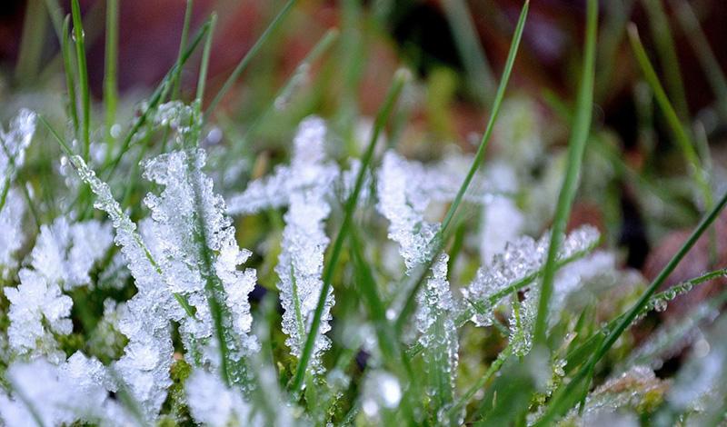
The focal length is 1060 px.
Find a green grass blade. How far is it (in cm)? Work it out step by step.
Position in the image: (345, 222)
Endpoints: (293, 391), (403, 69)
Apparent span = sqrt((403 - 293)^2 + (391 - 69)^2) = 340 px
Actual span ≈ 5.3 cm
Distance = focal length * actual span / apparent span = 1060 * 5.3 / 340 = 16.5 cm
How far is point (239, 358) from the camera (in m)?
0.170
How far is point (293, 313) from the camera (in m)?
0.180
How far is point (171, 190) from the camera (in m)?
0.184
